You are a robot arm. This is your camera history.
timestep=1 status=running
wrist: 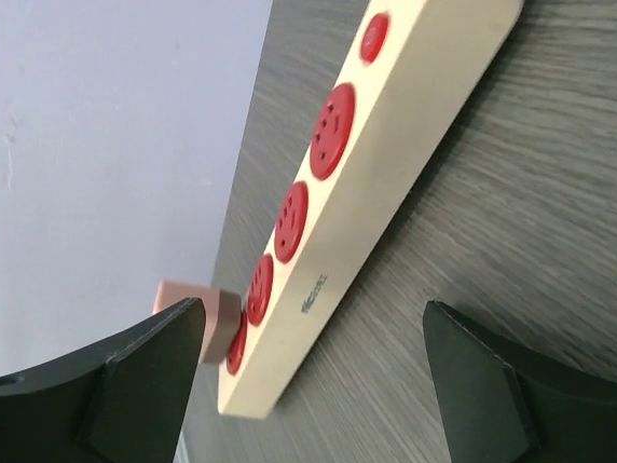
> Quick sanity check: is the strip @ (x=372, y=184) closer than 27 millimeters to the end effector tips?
No.
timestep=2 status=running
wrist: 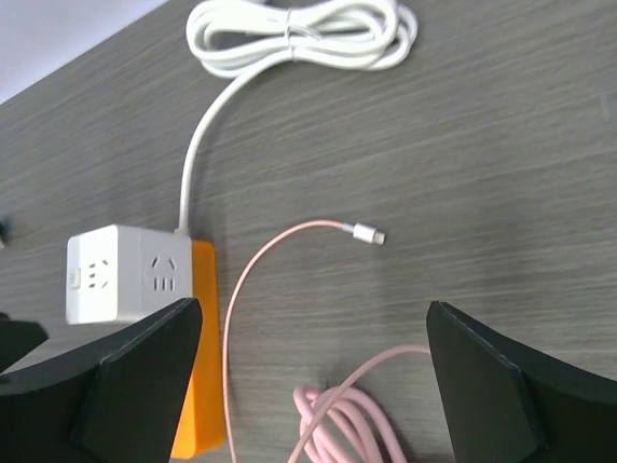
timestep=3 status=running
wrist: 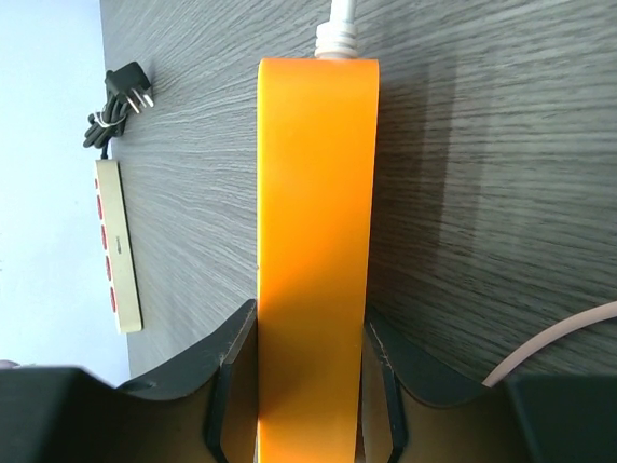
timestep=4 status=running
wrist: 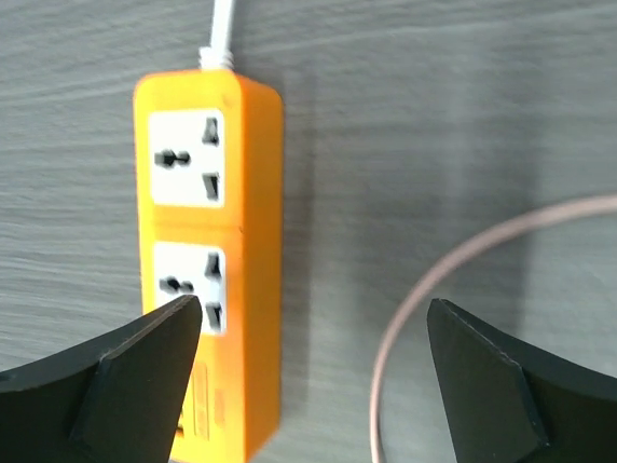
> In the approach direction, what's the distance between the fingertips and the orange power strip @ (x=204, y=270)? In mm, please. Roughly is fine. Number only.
17
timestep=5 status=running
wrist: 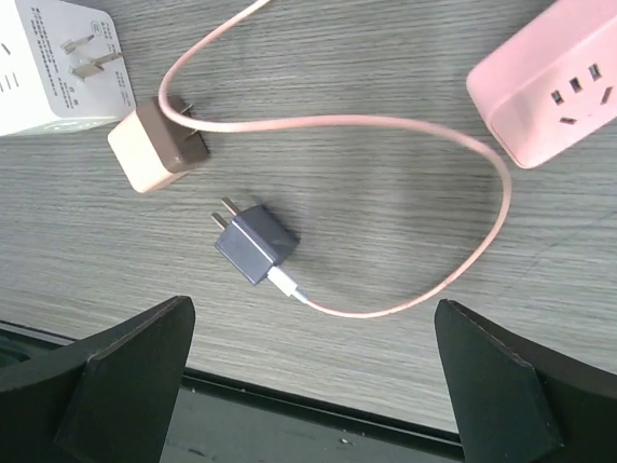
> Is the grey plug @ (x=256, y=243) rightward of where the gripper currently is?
No.
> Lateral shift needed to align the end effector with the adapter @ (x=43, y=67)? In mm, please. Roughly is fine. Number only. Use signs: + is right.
-136
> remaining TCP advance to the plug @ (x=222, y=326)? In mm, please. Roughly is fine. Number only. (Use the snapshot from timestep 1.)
32
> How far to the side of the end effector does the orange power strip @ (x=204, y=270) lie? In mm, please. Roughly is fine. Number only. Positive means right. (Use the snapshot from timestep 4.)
-41
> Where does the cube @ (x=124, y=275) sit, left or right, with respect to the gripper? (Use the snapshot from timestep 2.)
left
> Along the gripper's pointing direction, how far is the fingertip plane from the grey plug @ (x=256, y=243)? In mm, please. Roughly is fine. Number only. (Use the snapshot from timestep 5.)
71
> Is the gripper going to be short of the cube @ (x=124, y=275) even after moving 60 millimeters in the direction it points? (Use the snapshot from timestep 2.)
Yes.
